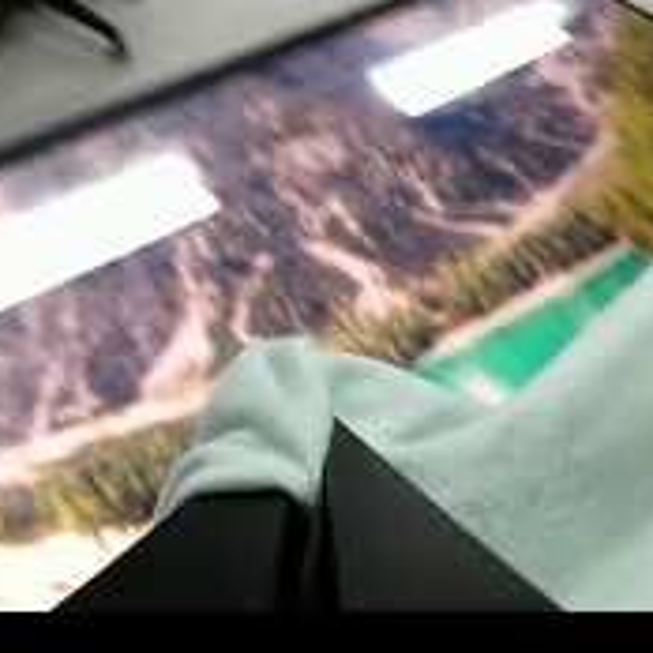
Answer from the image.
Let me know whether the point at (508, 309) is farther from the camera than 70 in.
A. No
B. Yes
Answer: A.
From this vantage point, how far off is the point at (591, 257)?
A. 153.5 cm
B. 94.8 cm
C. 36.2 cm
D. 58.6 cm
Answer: B.
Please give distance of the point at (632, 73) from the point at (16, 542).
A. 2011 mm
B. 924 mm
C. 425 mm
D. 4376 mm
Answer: B.
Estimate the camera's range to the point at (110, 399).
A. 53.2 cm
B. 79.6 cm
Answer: B.
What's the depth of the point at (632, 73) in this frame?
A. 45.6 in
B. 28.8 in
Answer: A.
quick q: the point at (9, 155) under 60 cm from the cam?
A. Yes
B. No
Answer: B.
